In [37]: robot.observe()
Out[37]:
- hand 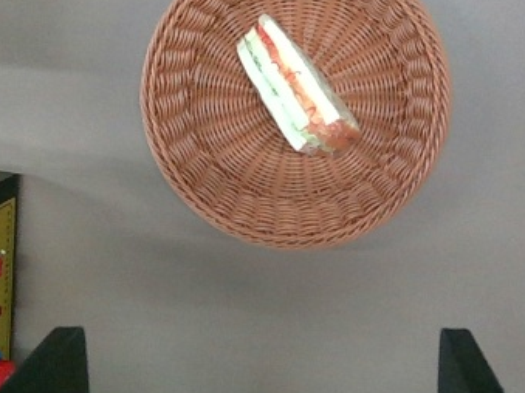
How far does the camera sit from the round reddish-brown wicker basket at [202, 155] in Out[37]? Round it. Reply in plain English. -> Its depth is about 0.62 m.
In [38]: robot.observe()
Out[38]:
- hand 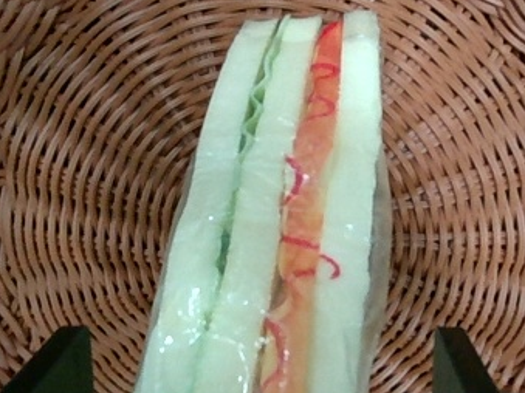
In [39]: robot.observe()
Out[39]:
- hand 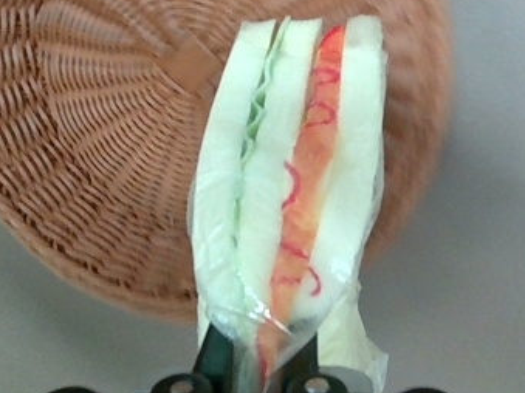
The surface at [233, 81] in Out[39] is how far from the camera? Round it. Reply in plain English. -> 0.17 m.
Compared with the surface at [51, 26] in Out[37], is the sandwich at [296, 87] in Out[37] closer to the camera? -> yes
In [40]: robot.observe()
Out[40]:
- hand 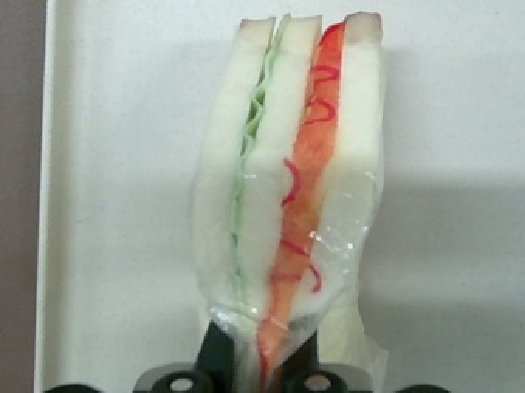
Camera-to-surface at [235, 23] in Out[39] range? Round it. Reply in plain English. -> Around 0.34 m.
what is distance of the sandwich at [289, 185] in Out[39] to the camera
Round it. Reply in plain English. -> The camera is 0.15 m from the sandwich at [289, 185] in Out[39].
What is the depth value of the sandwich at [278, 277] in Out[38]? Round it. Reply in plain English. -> It's about 0.14 m away.
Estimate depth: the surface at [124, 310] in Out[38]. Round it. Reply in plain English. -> Around 0.24 m.
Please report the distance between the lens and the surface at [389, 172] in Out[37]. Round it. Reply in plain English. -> It's 0.60 m away.
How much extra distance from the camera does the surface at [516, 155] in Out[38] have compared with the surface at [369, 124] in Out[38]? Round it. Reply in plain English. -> Around 0.04 m deeper.
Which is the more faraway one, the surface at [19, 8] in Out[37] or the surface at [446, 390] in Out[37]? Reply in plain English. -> The surface at [19, 8] in Out[37] is the farther one.
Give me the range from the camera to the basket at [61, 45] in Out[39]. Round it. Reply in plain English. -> Somewhere near 0.38 m.
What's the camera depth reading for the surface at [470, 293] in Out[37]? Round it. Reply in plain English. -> I'd estimate 0.65 m.
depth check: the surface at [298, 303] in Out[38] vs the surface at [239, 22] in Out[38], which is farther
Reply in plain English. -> The more distant is the surface at [239, 22] in Out[38].
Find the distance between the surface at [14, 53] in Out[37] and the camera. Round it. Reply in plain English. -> Looks like 0.63 m.
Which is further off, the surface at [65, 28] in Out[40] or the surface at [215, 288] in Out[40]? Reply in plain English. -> That's the surface at [65, 28] in Out[40].
